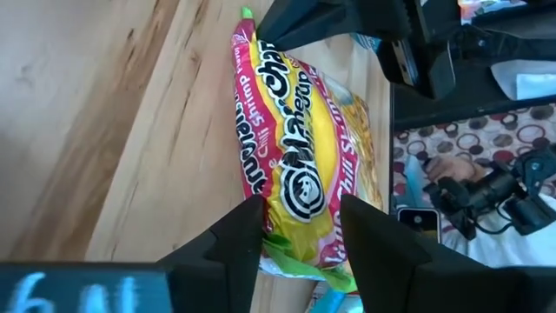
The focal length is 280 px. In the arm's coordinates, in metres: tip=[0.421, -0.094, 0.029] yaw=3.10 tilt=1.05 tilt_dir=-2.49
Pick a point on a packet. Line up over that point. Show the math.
Packet: at (300, 165)
Where the gripper would land: (305, 208)
Error right in the picture ≈ -0.001 m
Error up in the picture ≈ 0.016 m
Picture right, in the arm's axes = (cos(yaw), sin(yaw)) = (cos(3.10), sin(3.10)) = (-0.999, 0.042)
Picture up, in the arm's axes = (-sin(yaw), cos(yaw)) = (-0.042, -0.999)
Move = error right × picture right + error up × picture up = -0.001 × (-0.999, 0.042) + 0.016 × (-0.042, -0.999) = (0.000, -0.016) m
New position = tip + move = (0.421, -0.094) + (0.000, -0.016) = (0.421, -0.110) m
Length of the move = √(0.000² + (-0.016)²) = 0.016 m
Lined up to begin with (within 0.02 m)? 0.016 < 0.02, so yes
